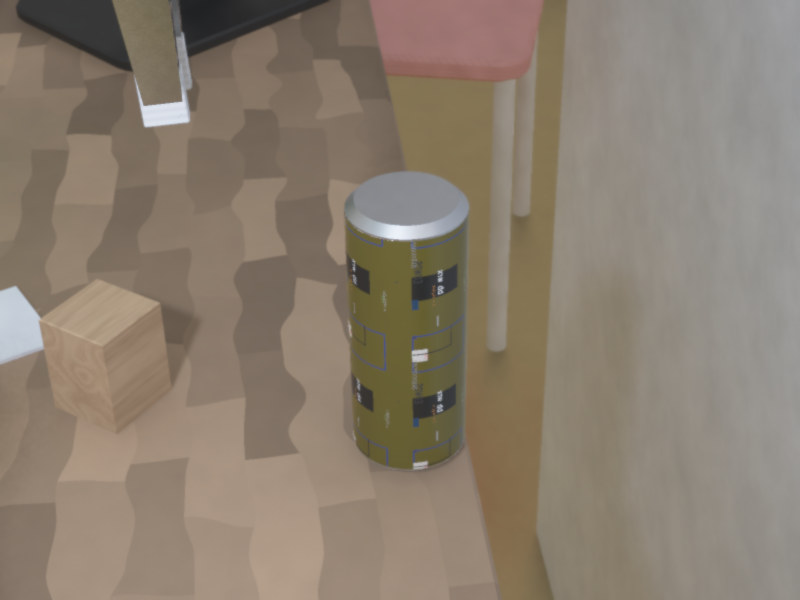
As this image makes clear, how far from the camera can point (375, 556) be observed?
60.7 cm

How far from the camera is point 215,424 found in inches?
26.84

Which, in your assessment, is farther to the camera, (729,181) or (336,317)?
(729,181)

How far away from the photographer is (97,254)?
0.808 metres

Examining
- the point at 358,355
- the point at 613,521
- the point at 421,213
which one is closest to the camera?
the point at 421,213

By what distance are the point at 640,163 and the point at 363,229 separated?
57.6 centimetres

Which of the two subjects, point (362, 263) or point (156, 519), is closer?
point (362, 263)

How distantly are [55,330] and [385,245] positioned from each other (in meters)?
0.180

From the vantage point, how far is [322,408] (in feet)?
2.266

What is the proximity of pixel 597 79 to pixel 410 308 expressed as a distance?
69.6cm

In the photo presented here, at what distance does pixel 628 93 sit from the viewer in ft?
3.722

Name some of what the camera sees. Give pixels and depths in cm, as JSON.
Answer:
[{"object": "block", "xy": [106, 355], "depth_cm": 65.0}]

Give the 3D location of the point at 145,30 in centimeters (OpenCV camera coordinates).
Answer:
(-7.9, -8.4, 43.5)

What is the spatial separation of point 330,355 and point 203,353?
2.60 inches

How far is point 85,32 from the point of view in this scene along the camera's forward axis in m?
1.038

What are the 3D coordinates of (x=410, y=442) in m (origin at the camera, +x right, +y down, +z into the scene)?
(0.005, 0.065, 0.636)

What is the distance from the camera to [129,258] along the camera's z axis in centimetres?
80.4

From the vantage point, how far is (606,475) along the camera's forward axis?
131.6cm
